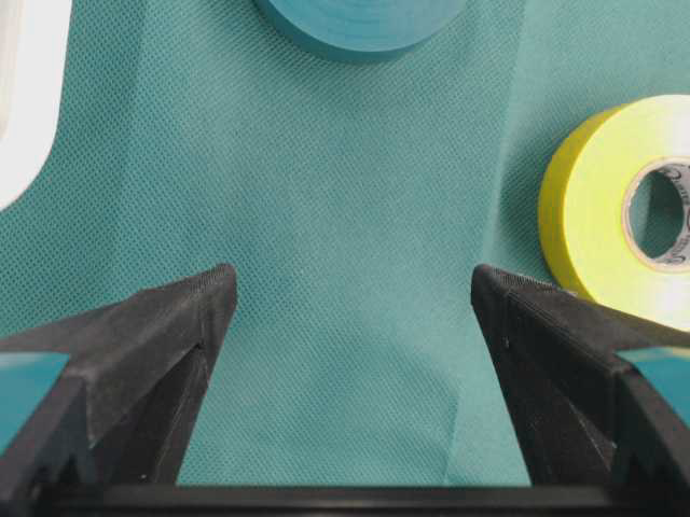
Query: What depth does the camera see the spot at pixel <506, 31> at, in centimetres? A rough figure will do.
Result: approx. 22 centimetres
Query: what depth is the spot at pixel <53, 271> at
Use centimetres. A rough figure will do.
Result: approx. 20 centimetres
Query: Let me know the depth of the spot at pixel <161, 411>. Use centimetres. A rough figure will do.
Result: approx. 13 centimetres
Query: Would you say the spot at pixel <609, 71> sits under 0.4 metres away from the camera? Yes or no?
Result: yes
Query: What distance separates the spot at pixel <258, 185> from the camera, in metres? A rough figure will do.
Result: approx. 0.21 metres
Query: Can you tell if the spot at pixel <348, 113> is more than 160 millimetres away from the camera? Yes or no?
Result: yes
